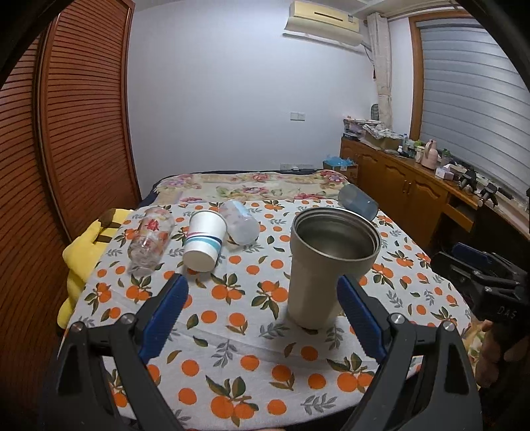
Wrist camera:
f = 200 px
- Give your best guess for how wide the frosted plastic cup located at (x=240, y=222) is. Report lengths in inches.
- roughly 2.1in
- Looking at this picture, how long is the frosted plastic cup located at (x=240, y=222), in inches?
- roughly 3.8in
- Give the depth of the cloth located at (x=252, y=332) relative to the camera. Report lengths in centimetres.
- roughly 22.3cm
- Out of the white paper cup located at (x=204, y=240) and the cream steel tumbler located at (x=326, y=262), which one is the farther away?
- the white paper cup
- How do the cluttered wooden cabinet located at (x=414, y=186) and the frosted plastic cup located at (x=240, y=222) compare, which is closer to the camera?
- the frosted plastic cup
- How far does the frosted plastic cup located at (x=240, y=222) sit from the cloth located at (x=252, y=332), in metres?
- roughly 0.185m
